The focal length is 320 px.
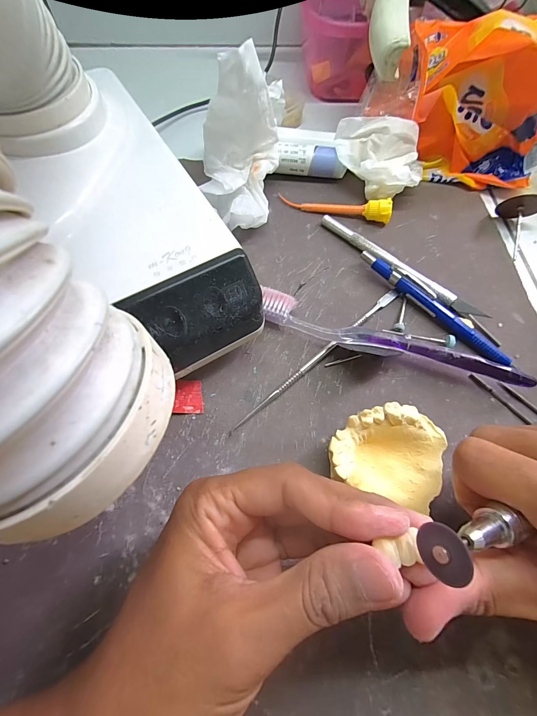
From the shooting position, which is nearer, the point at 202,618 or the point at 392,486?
the point at 202,618

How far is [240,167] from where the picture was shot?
241 millimetres

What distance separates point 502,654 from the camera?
154mm

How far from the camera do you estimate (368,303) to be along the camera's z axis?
229 mm

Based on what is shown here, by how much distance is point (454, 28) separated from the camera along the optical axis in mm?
231

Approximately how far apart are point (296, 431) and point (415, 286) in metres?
0.130

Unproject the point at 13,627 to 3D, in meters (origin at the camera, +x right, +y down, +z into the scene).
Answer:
(-0.120, 0.128, 0.151)

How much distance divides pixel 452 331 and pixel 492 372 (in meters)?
0.037

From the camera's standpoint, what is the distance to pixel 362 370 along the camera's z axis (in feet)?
0.687

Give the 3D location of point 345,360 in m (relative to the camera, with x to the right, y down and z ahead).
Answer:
(0.051, 0.001, 0.210)

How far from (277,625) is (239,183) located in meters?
0.254

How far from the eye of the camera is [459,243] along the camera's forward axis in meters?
0.254

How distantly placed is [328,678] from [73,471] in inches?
6.55

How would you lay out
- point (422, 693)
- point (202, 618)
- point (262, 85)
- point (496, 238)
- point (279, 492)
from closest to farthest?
point (202, 618)
point (279, 492)
point (422, 693)
point (262, 85)
point (496, 238)

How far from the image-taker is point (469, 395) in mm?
206

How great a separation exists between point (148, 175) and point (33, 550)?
20.7cm

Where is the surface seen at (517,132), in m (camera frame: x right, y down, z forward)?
(0.209, -0.189, 0.267)

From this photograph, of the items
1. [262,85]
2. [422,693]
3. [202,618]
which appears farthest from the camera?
[262,85]

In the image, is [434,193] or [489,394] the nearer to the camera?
[489,394]

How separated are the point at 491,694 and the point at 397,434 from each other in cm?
12.2

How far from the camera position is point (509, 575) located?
115mm

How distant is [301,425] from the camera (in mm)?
194

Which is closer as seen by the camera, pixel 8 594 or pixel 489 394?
pixel 8 594
